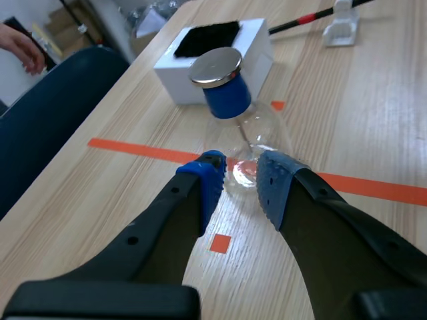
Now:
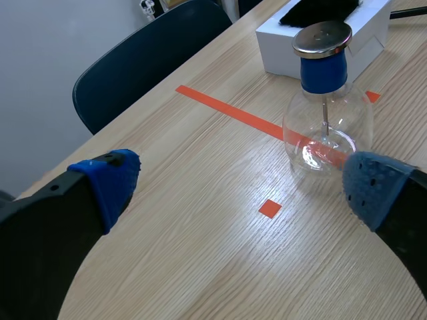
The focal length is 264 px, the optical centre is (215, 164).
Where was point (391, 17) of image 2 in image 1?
[270, 33]
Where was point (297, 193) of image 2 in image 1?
[241, 218]
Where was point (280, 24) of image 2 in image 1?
[175, 57]
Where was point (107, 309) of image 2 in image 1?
out of view
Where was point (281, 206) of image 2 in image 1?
[230, 237]
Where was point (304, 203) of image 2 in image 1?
[251, 225]
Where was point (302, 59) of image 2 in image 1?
[204, 89]
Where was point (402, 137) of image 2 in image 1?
[315, 134]
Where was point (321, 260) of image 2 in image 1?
[286, 279]
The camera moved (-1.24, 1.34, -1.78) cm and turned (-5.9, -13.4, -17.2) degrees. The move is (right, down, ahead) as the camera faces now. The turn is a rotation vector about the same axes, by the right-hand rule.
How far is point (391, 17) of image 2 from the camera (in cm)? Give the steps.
Same point in image 1: (270, 33)
Lens distortion: small
With the camera's turn undone = (270, 33) rotated by (5.9, 13.4, 17.2) degrees = (392, 18)
Disparity in x = 392 - 391 = 1 px, too small to triangulate
Estimated depth ~ 43.2 cm
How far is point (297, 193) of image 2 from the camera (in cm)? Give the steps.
Same point in image 1: (241, 218)
Lens distortion: small
With the camera's turn undone = (241, 218) rotated by (5.9, 13.4, 17.2) degrees = (290, 207)
Disparity in y = 207 - 193 = 14 px
Pixels from centre = 207 - 164 = 43 px
Depth = (focal length * move down - pixels from centre * move ahead) / disparity = (264 * 1.34 - 43 * (-1.78)) / 14 = (353.76 - (-76.54)) / 14 = 430.3 / 14 = 30.7 cm
